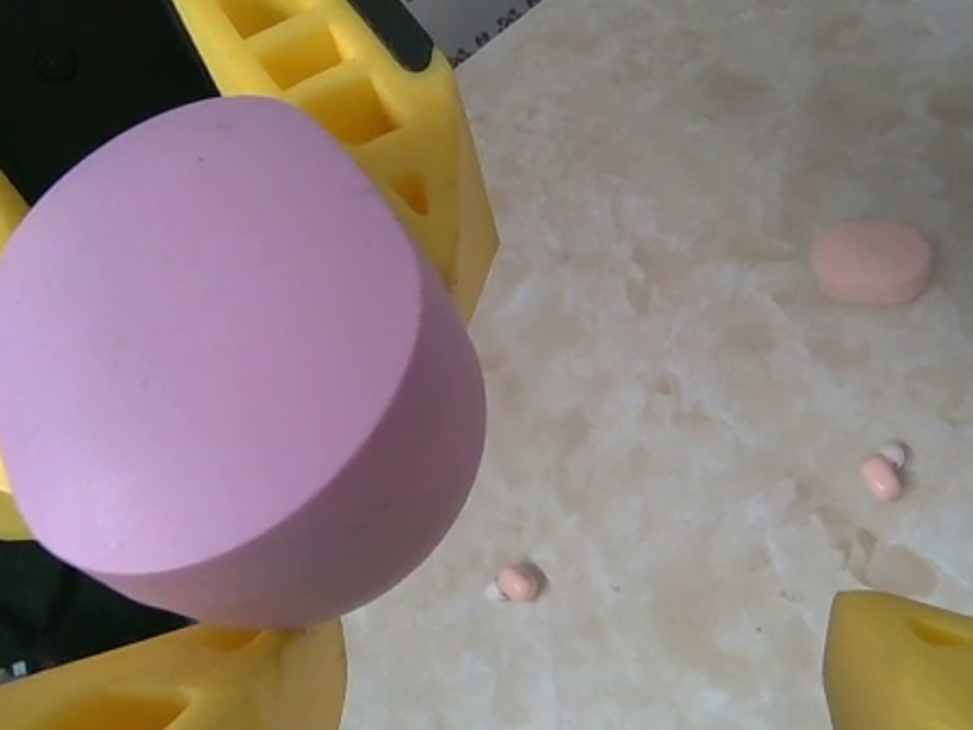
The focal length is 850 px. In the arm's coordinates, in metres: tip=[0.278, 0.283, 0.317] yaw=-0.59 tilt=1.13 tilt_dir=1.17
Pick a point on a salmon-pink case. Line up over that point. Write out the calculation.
Salmon-pink case: pixel (872, 262)
Where the gripper would land: (586, 634)
Gap right in the image: about 0.056 m
Gap up in the image: about 0.253 m
Image right, in the arm's axes = (cos(yaw), sin(yaw)) = (cos(-0.59), sin(-0.59)) = (0.831, -0.556)
Image up, in the arm's axes = (-sin(yaw), cos(yaw)) = (0.556, 0.831)
Move = gap right * image right + gap up * image up = 0.056 * (0.831, -0.556) + 0.253 * (0.556, 0.831) = (0.187, 0.179) m
Target = tip + move = (0.278, 0.283) + (0.187, 0.179) = (0.465, 0.462) m
Distance to move = sqrt(0.187^2 + 0.179^2) = 0.259 m
Already lined up (within 0.02 m)? 0.259 >= 0.02, so no
